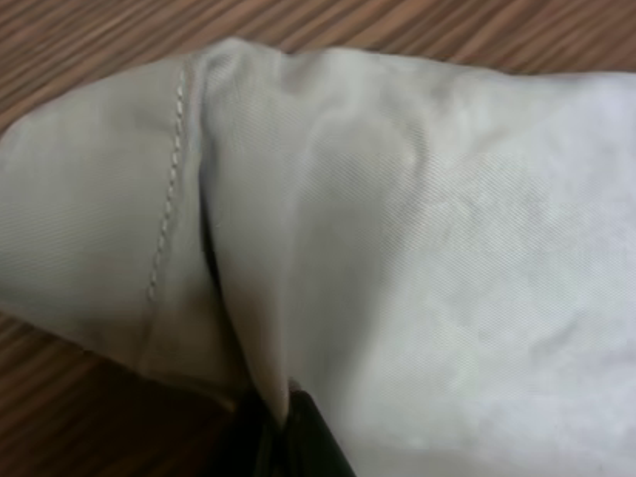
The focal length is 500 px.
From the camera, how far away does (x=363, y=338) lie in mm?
104

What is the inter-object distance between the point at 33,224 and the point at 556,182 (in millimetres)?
112

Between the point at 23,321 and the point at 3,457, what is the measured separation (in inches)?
1.02

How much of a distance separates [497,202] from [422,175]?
18 millimetres

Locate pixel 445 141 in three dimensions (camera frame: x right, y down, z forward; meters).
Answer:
(0.027, -0.021, 0.111)

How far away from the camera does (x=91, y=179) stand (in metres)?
0.099

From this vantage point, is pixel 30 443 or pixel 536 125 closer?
pixel 30 443

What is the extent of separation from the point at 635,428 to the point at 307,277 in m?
0.077

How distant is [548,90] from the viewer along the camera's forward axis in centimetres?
11.7

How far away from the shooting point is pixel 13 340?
9.4cm

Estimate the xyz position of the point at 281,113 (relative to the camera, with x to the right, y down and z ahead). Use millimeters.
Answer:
(-8, -26, 105)

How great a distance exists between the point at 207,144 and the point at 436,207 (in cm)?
5.0

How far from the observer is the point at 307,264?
10.4 centimetres

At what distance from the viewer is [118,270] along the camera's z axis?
98 mm

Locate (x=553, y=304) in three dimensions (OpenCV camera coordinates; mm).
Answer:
(50, 14, 111)

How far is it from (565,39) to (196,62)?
0.086 meters

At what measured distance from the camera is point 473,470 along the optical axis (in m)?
0.105

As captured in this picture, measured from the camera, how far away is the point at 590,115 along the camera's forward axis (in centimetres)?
11.7

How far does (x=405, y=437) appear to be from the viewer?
0.104 metres
